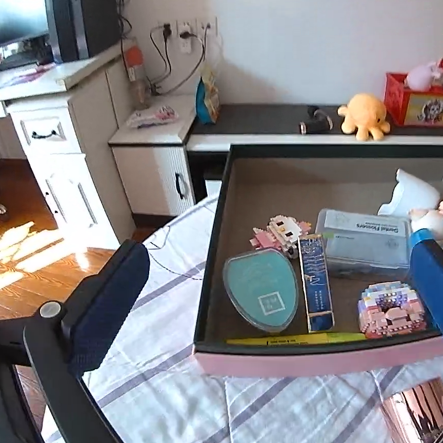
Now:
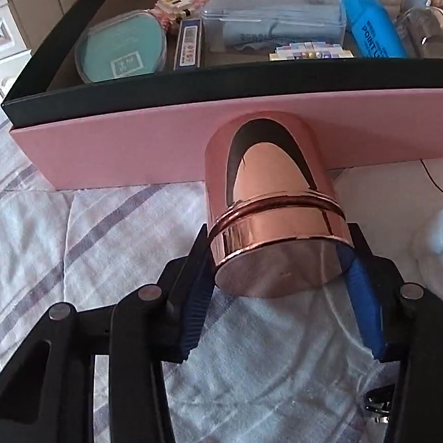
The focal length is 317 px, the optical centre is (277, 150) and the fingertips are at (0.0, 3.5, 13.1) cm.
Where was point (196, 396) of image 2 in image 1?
out of view
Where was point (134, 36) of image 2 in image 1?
[270, 274]
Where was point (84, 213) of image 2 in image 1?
[240, 396]
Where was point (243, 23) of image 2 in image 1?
[343, 264]
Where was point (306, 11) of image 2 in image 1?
[386, 254]
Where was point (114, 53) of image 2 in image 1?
[258, 289]
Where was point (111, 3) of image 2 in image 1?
[225, 213]
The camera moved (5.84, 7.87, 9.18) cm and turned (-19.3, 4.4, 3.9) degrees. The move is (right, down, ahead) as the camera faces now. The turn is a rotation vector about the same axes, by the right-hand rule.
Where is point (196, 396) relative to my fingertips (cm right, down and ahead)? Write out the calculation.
In image 1: out of view, so can't triangulate
Estimated depth ~ 8.1 cm
Right of the camera ~ -2.7 cm
Down from the camera ~ 8.4 cm
From the fingertips = (right, down, depth) - fingertips = (-2.7, 8.4, 8.1) - (0.0, 3.5, 13.1) = (-2.7, 4.9, -5.0) cm
Between the fingers? no
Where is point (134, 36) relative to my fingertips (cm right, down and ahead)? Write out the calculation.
In image 1: (270, 274)
Lens distortion: too large to triangulate
Estimated depth ~ 15.6 cm
Right of the camera ~ -8.0 cm
Down from the camera ~ -6.4 cm
From the fingertips = (right, down, depth) - fingertips = (-8.0, -6.4, 15.6) - (0.0, 3.5, 13.1) = (-8.0, -9.9, 2.5) cm
Between the fingers? no
